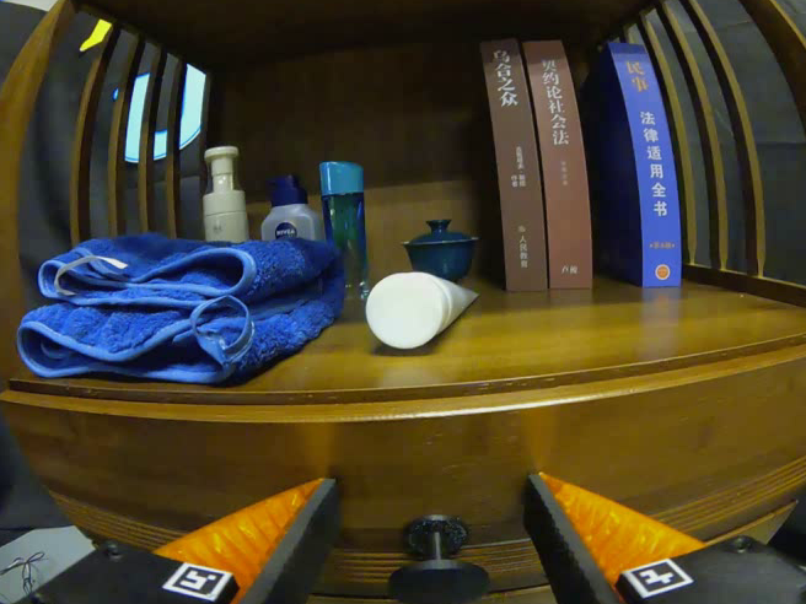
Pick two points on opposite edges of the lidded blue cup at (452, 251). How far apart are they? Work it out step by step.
Actual size ≈ 6.2 cm
Endpoints: (412, 239), (475, 258)
Size in the image = sqrt((475 - 412)^2 + (258 - 239)^2) = 66 px
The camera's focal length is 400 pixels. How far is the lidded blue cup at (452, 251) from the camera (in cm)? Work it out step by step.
Depth = focal length * actual size / size in the image = 400 * 6.2 / 66 = 37.6 cm
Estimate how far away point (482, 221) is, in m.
0.46
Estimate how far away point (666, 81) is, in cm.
28.2
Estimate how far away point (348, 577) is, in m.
0.15
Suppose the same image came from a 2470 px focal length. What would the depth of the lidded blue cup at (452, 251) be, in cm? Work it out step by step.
Depth = focal length * actual size / size in the image = 2470 * 6.2 / 66 = 232.0 cm
